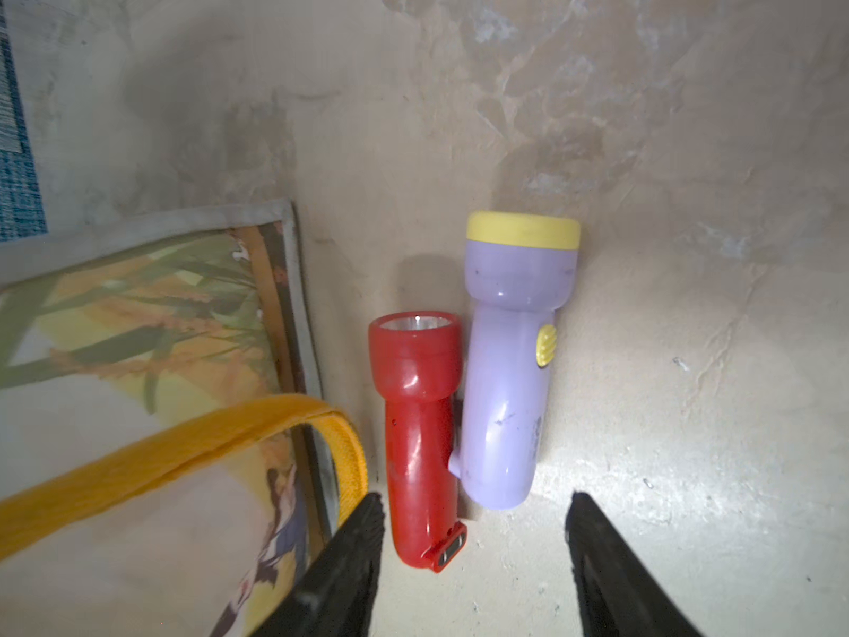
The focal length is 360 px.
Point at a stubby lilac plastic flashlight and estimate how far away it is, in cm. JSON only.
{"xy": [520, 248], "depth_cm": 12.8}
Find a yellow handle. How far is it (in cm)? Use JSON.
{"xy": [148, 463], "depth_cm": 11.0}
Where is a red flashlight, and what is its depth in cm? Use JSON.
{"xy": [414, 339], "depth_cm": 15.7}
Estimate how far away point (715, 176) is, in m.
0.136
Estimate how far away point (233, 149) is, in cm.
25.3
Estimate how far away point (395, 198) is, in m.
0.199
